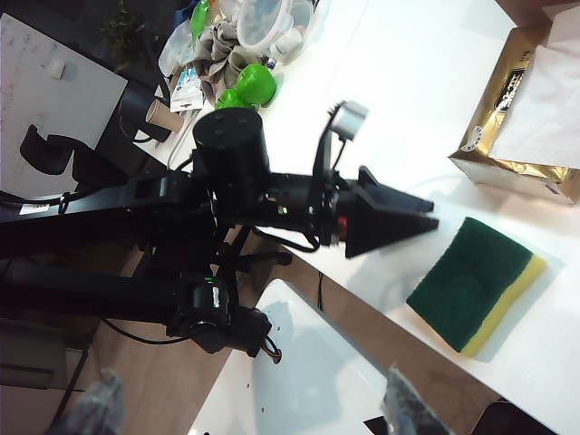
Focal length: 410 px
The depth of the sponge near (470, 282) is 363 mm.
The depth of the tissue pack near (517, 119) is 339 mm.
The straight-line distance between the sponge near (470, 282) and the tissue pack near (517, 119) is 142 mm.
A straight line from point (387, 24) to point (13, 110) would be 3342 mm long.
The photo places point (231, 101) at a depth of 887 mm.
